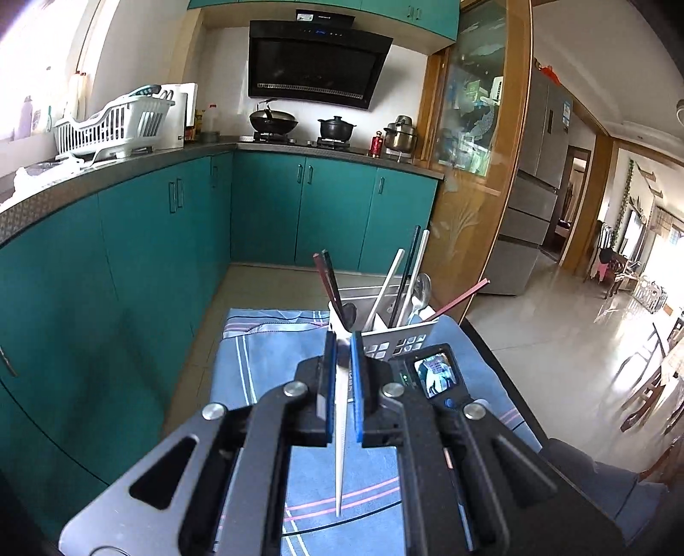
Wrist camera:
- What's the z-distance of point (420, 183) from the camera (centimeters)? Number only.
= 153.1
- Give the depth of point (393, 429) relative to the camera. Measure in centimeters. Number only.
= 6.5
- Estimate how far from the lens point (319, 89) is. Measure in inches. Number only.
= 60.4
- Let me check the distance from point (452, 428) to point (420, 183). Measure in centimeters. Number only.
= 164.9
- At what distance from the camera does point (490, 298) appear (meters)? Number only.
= 1.833
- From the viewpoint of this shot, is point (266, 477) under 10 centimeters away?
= yes
